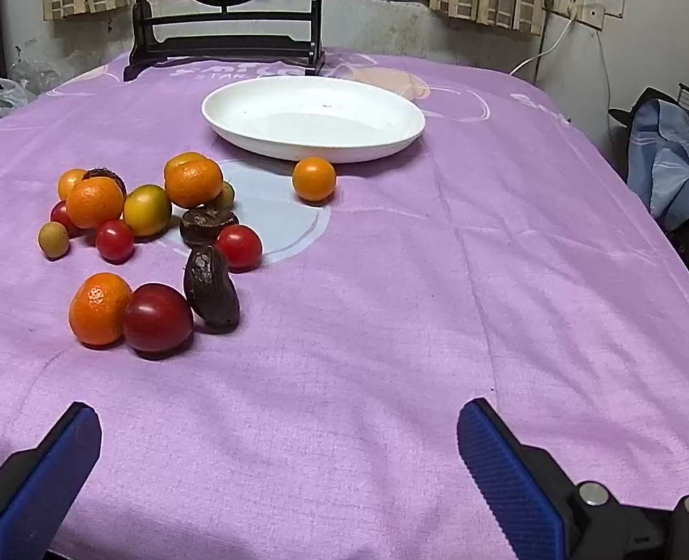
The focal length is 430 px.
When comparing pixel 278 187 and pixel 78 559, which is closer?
pixel 78 559

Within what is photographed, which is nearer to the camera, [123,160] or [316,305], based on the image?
[316,305]

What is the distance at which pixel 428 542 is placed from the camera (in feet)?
0.486

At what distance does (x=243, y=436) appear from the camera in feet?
0.586

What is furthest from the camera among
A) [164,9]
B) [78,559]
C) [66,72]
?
[66,72]

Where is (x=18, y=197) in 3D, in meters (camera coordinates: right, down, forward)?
(-0.321, -0.085, 0.332)

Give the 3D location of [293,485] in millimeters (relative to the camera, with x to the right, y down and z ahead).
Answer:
(-19, 85, 163)

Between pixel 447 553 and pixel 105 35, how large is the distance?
5.516ft

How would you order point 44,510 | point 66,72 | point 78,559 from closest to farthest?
point 44,510, point 78,559, point 66,72

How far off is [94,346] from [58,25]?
1642 mm

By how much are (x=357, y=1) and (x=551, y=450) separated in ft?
4.367

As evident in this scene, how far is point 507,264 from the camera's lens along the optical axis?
308 millimetres

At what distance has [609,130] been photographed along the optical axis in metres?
1.247

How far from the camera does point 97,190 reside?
10.55 inches

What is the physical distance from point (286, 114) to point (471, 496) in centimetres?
47.9

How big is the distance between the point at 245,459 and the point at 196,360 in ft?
0.230

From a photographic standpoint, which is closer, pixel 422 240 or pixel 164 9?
pixel 422 240

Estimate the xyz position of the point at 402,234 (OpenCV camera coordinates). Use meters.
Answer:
(0.045, -0.035, 0.327)

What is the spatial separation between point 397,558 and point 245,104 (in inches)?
20.08

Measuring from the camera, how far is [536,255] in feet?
1.052

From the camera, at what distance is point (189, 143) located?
0.434 metres

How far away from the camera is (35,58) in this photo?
3.965ft

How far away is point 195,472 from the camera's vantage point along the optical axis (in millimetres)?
161
